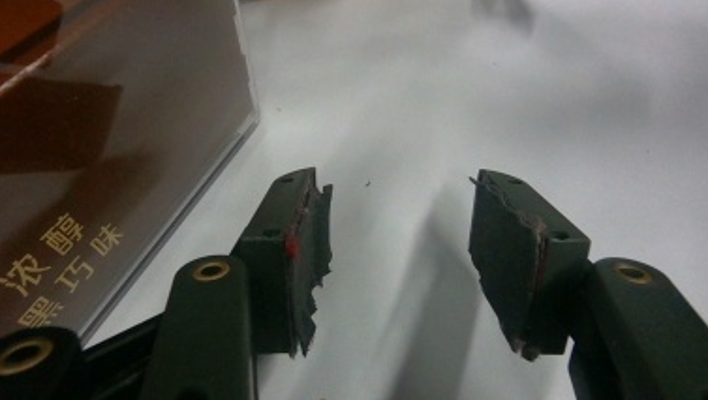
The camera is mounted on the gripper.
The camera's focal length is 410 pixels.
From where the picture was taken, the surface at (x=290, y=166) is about 5 in away.
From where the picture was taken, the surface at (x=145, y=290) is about 4 in away.
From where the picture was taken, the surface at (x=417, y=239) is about 5 in away.
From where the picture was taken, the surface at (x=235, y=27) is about 4 in away.
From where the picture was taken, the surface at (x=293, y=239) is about 3 in away.
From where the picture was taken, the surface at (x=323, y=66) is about 6 in away.
